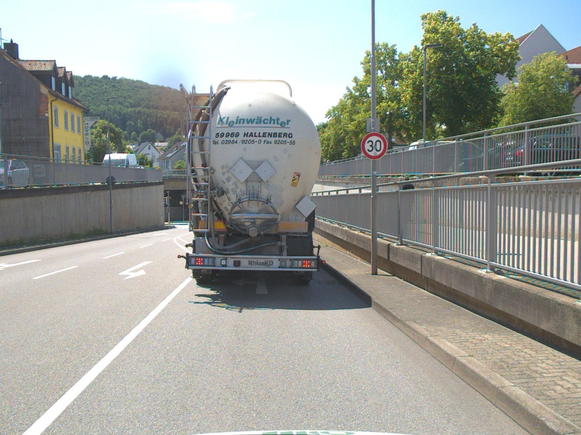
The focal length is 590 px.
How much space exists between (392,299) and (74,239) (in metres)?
23.4

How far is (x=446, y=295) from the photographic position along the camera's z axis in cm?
963

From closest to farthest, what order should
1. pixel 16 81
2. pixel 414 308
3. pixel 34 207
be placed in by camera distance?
pixel 414 308 → pixel 34 207 → pixel 16 81

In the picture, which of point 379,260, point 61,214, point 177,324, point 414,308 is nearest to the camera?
point 177,324

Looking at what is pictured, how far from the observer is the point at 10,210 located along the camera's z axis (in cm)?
2266

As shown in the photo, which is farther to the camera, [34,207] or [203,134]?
[34,207]

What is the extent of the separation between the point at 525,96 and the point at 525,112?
48.7 inches

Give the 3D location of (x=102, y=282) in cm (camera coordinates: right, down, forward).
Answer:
(-413, 136, 1279)

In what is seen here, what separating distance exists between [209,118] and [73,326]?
4264mm

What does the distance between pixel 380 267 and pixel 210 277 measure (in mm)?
4569

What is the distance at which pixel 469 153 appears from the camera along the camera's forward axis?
1862cm

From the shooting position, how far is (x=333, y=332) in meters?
7.59

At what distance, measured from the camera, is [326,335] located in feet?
24.6

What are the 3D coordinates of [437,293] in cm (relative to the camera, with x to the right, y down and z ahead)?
(249, 122, 997)

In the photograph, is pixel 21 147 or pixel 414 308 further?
pixel 21 147

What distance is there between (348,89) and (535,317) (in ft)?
121

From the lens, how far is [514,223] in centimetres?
726

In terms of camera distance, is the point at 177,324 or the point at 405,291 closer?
the point at 177,324

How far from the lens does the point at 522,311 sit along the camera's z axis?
21.9 feet

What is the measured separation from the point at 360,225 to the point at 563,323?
465 inches

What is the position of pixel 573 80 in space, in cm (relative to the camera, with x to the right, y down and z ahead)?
(2233, -1034, 4674)

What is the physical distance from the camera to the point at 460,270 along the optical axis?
8582 millimetres

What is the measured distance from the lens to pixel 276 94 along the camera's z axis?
34.1 ft
